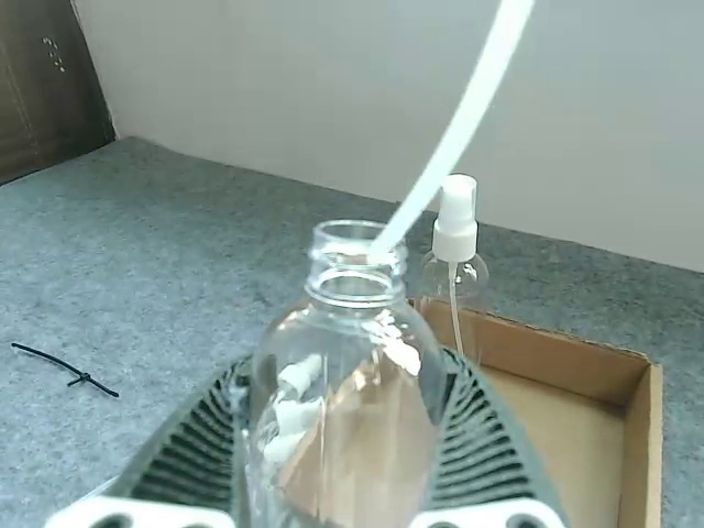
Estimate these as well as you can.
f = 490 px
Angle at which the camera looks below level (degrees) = 35 degrees
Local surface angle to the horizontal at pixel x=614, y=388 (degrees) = 85 degrees
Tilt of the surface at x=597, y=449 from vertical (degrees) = 88 degrees
